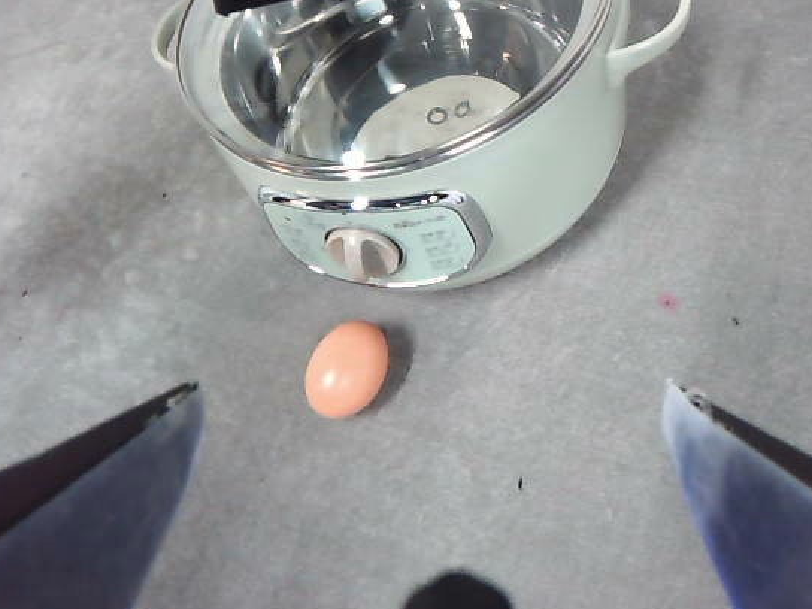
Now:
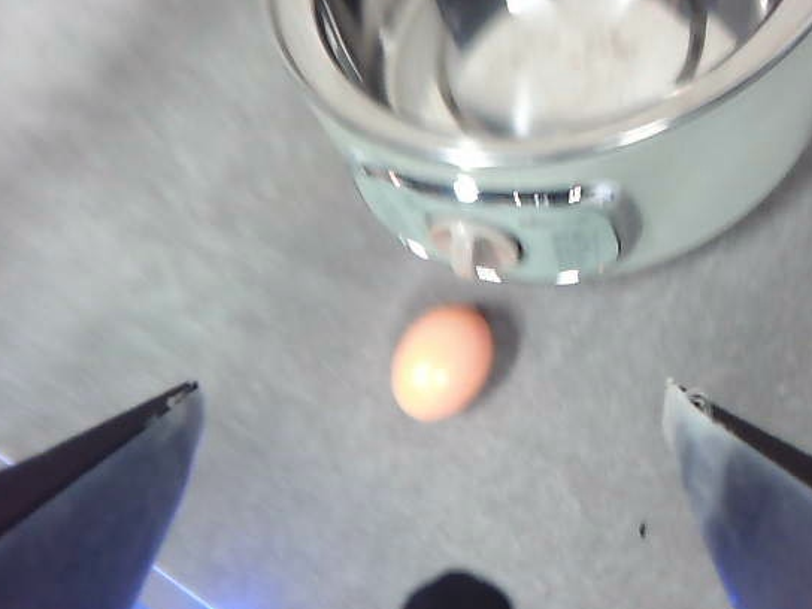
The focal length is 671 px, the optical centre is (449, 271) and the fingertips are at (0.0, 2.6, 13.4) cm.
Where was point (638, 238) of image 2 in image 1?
[488, 236]
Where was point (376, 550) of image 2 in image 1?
[300, 541]
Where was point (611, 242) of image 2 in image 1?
[467, 238]
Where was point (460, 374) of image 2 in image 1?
[362, 374]
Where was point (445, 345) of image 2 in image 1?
[348, 351]
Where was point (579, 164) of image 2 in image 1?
[433, 168]
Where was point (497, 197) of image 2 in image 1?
[375, 205]
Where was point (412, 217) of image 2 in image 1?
[312, 233]
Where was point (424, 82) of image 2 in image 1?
[322, 148]
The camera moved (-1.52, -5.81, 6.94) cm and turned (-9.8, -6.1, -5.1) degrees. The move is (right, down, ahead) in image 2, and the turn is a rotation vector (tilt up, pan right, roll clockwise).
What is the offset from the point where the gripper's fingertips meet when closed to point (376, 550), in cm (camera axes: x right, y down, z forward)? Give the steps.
Same point in image 1: (300, 541)
Lens distortion: small
Corrected for the turn = (300, 541) rotated by (9.8, 6.1, 5.1) degrees = (362, 401)
Shift in y = 401 - 550 = -149 px
Pixels from centre = 401 - 271 = 130 px
Depth = (focal length * move down - pixels from centre * move ahead) / shift = (671 * (-5.81) - 130 * 6.94) / (-149) = (-3898.51 - 902.2) / (-149) = -4800.71 / (-149) = 32.2 cm
Right of the camera = (x - centre x) * depth / focal length = (376 - 449) * 32.2 / 671 = -3.5 cm
Down from the camera = (y - centre y) * depth / focal length = (550 - 271) * 32.2 / 671 = 13.4 cm
From the fingertips = (right, down, depth) - fingertips = (-3.5, 13.4, 32.2) - (0.0, 2.6, 13.4) = (-3.5, 10.8, 18.8) cm
Would closing now pinch that exact spot? no
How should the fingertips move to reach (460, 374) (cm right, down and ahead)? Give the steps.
Same point in image 1: (362, 374)
Lens distortion: small
Corrected for the turn = (362, 374) rotated by (9.8, 6.1, 5.1) degrees = (431, 253)
Shift in y = 253 - 374 = -121 px
Pixels from centre = 253 - 271 = -18 px
Depth = (focal length * move down - pixels from centre * move ahead) / shift = (671 * (-5.81) - (-18) * 6.94) / (-121) = (-3898.51 - (-124.92)) / (-121) = -3773.59 / (-121) = 31.2 cm
Right of the camera = (x - centre x) * depth / focal length = (460 - 449) * 31.2 / 671 = 0.5 cm
Down from the camera = (y - centre y) * depth / focal length = (374 - 271) * 31.2 / 671 = 4.8 cm
From the fingertips = (right, down, depth) - fingertips = (0.5, 4.8, 31.2) - (0.0, 2.6, 13.4) = (0.5, 2.2, 17.8) cm
Would closing now pinch that exact spot? no
